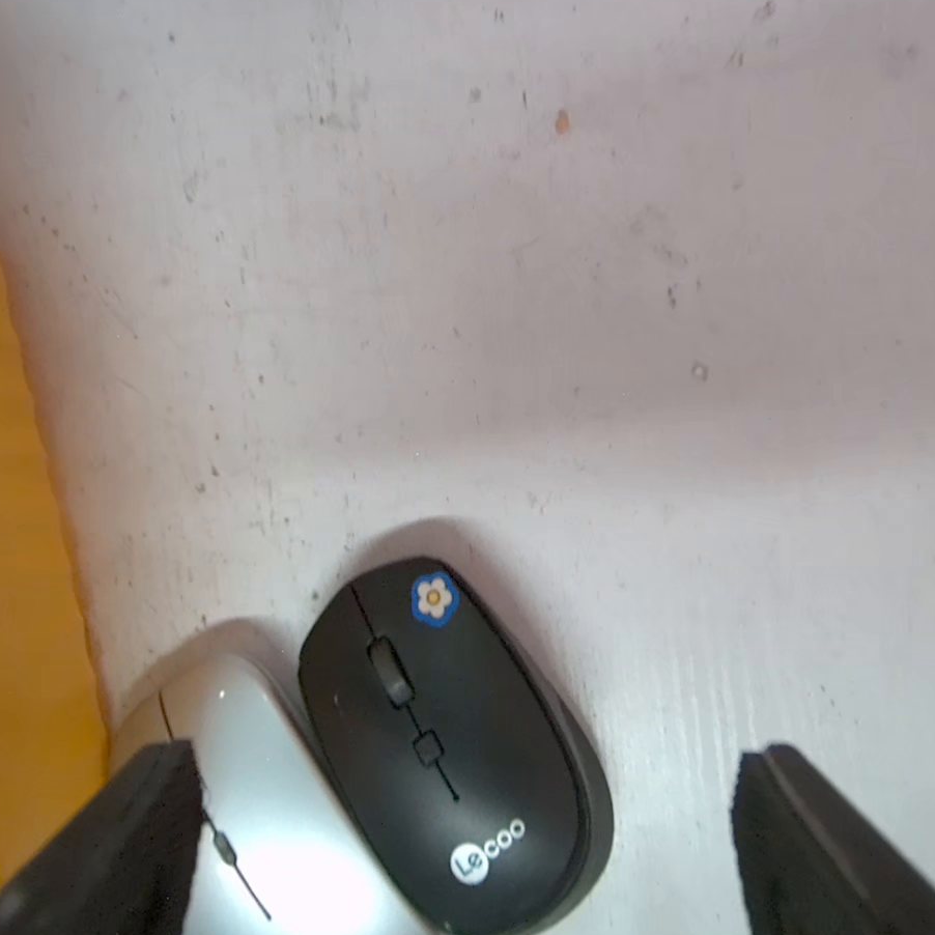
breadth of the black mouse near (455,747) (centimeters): 5.8
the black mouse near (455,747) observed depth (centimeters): 17.4
